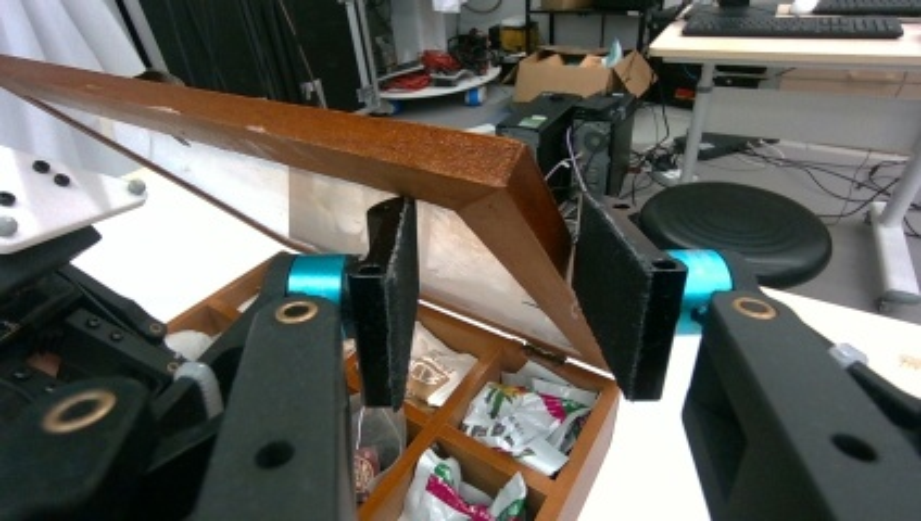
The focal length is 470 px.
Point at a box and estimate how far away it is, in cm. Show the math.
Position in the image: (563, 70)
Edges: (514, 74), (651, 69)
Size in the image = √((651 - 514)² + (74 - 69)²) = 137 px
True size ≈ 68.4 cm
Depth = focal length × true size / size in the image = 470 × 68.4 / 137 = 234.7 cm
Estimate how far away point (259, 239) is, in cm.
47.1
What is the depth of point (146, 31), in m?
1.433
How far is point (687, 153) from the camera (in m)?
1.555
